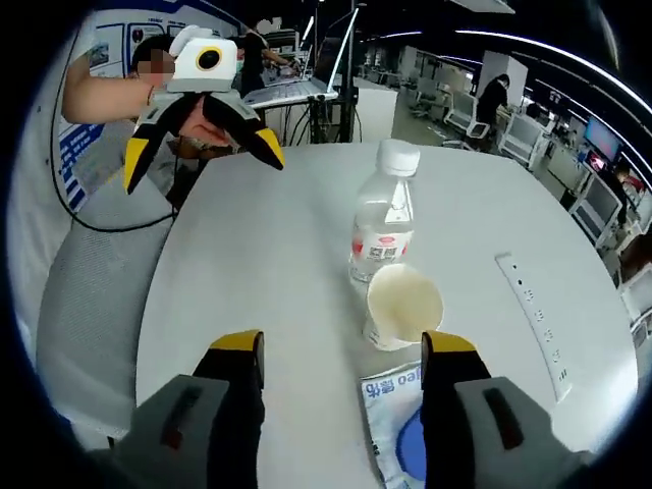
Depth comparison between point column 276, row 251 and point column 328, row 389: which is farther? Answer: Point column 276, row 251.
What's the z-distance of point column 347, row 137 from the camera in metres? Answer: 0.690 m.
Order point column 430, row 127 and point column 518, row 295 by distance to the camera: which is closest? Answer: Point column 518, row 295.
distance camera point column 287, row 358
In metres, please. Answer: 0.199 m.
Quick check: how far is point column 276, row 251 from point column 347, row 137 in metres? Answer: 0.550 m.
